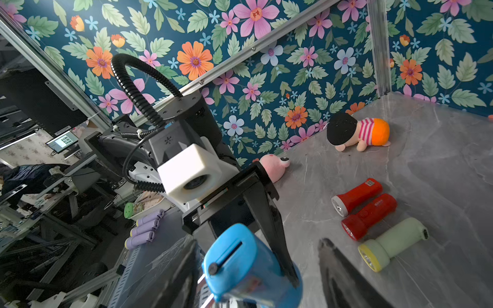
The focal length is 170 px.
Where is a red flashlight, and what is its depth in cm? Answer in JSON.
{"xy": [357, 223], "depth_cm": 36.5}
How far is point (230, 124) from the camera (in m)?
0.70
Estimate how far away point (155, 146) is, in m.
0.13
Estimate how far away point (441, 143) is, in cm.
44.8
